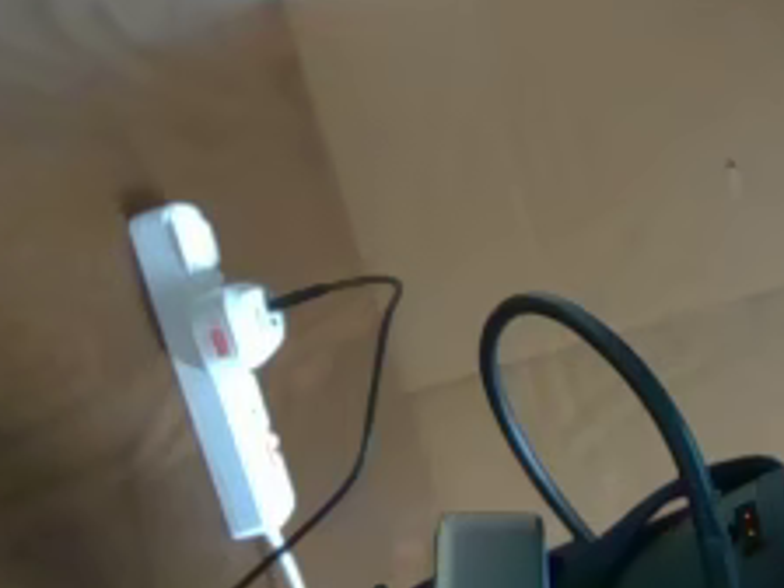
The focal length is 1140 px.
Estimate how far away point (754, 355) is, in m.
1.060
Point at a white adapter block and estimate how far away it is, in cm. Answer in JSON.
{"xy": [215, 320], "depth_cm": 67.8}
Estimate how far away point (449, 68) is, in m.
1.101
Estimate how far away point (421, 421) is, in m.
1.119
